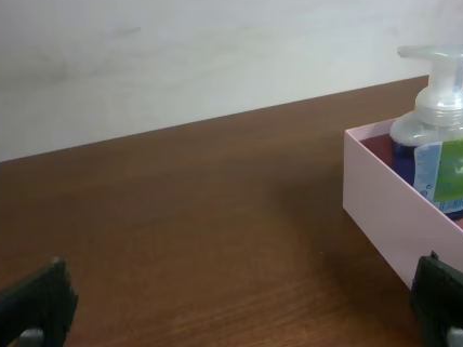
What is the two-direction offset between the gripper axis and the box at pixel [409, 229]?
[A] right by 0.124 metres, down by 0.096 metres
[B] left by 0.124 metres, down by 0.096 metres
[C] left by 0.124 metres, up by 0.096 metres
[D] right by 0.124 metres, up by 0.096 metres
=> [A] right by 0.124 metres, down by 0.096 metres
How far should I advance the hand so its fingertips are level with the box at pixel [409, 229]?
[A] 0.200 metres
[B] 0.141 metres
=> [B] 0.141 metres
